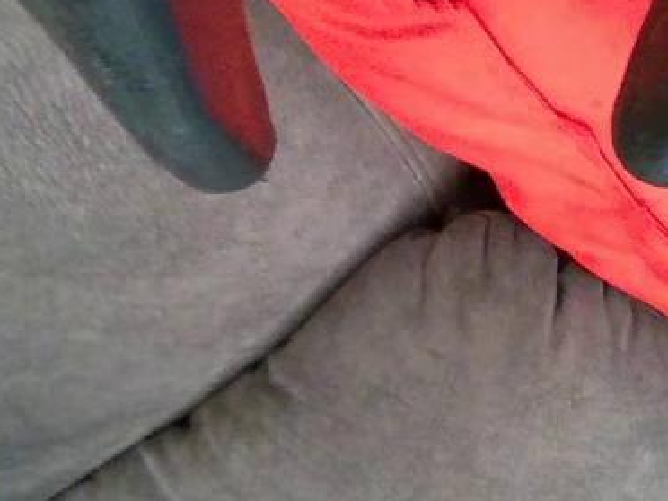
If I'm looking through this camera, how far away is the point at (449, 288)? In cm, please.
Looks like 30.8 cm.
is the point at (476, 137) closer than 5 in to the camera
No
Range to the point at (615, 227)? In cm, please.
It's 23.0 cm away.
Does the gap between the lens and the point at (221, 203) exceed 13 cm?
Yes
